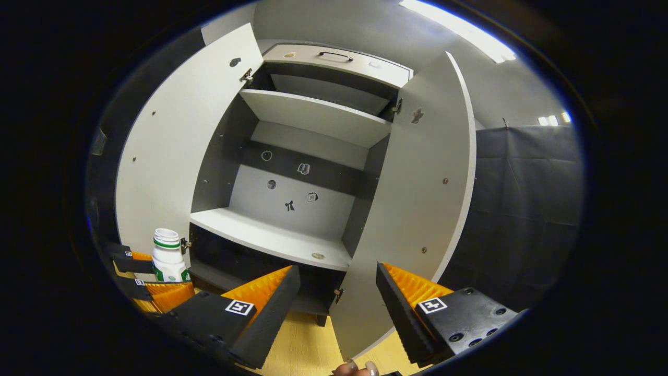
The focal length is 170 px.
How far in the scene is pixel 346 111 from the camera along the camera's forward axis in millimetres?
408

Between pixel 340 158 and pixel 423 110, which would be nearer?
pixel 423 110

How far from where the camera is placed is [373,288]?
25.6cm

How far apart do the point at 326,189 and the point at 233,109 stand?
0.468m

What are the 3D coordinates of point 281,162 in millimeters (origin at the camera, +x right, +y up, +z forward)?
(-206, 130, 614)

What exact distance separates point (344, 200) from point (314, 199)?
117 mm

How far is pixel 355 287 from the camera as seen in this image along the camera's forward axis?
0.325 metres

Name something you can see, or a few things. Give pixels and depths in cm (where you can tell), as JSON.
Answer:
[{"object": "wooden table", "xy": [308, 344]}, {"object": "bottle", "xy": [167, 258]}, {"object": "handle", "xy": [334, 55]}, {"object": "small round disc", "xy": [317, 255], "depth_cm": 42.9}]

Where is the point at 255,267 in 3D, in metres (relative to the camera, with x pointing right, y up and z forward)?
(-0.319, -0.340, 0.554)

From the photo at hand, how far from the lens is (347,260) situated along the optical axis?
1.458ft

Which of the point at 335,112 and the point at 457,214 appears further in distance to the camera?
the point at 335,112

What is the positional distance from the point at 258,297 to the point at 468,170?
238 mm

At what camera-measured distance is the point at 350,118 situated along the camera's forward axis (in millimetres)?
447

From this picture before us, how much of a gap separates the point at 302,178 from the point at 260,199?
19.3 centimetres

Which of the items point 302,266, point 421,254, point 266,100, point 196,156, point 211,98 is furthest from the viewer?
point 302,266

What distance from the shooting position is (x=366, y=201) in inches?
19.32

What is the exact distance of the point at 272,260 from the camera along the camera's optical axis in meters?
0.657

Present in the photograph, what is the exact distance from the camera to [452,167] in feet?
0.559
